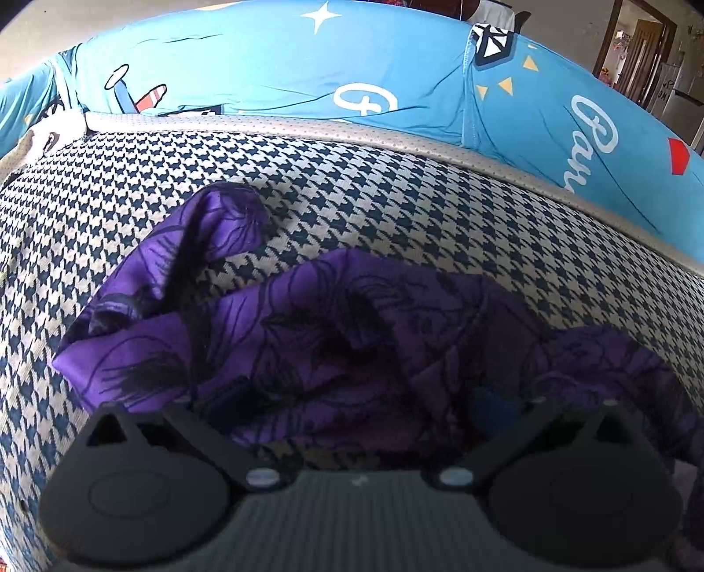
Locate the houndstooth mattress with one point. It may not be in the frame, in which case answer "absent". (396, 193)
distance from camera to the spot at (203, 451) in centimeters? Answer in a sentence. By my estimate, the spot at (203, 451) is 6.6 centimetres from the camera.
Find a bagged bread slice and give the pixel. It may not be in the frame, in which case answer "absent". absent
